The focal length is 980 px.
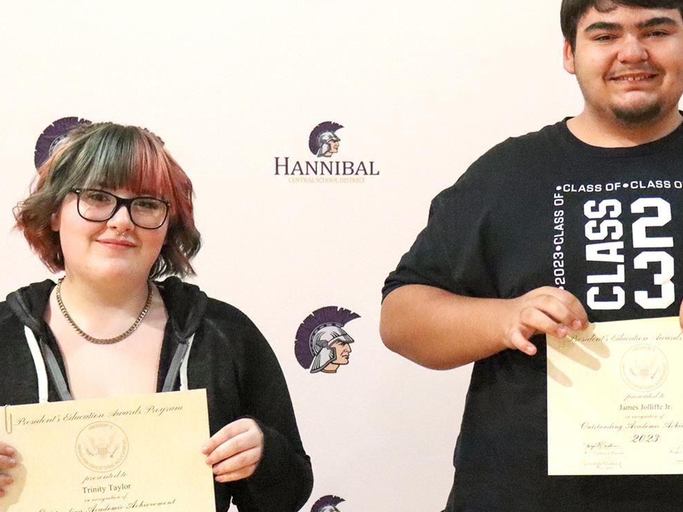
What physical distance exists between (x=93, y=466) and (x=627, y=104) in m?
1.09

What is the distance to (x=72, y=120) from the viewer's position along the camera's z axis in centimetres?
289

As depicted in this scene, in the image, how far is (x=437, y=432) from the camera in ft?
9.55

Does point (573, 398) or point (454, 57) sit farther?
point (454, 57)

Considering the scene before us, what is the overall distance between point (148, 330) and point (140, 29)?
1.40 m

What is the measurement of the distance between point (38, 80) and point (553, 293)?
1.86 metres

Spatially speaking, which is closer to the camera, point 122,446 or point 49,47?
point 122,446

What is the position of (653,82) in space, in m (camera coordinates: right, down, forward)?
(0.55, -0.31, 1.71)

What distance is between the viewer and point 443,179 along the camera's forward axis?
2932 millimetres

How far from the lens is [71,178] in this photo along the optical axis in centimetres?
169

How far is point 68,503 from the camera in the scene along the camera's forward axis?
158cm

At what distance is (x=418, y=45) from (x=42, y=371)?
65.9 inches

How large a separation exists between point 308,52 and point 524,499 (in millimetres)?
1689

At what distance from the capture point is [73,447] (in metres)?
1.58

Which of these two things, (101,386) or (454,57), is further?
(454,57)

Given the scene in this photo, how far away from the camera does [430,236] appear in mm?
1827

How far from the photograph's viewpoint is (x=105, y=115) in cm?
289

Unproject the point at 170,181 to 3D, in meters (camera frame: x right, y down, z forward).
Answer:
(-0.30, -0.13, 1.73)

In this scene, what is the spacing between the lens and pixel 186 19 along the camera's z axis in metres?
2.89

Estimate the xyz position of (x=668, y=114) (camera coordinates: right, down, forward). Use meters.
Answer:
(0.59, -0.26, 1.75)

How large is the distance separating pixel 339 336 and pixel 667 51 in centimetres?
145
